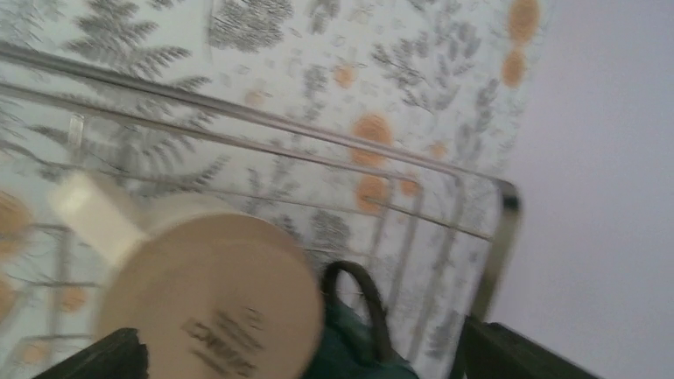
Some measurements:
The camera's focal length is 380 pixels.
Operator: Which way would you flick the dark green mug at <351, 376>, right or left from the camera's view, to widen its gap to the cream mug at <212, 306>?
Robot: Right.
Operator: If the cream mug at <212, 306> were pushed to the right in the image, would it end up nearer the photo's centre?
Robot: Yes.
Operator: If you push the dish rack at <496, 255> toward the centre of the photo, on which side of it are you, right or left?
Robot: Right.
